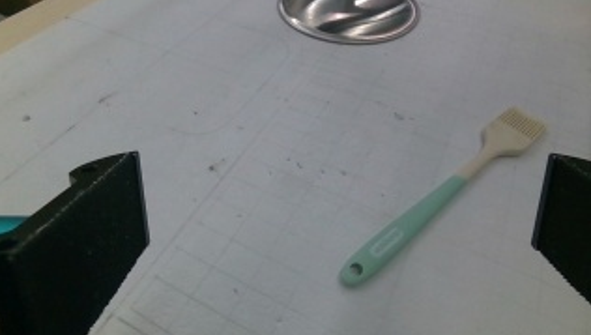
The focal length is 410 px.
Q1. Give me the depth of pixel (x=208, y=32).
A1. about 38.5 cm

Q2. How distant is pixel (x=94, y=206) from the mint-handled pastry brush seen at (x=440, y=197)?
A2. about 22.4 cm

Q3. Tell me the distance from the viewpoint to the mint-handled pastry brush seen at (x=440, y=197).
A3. about 25.8 cm

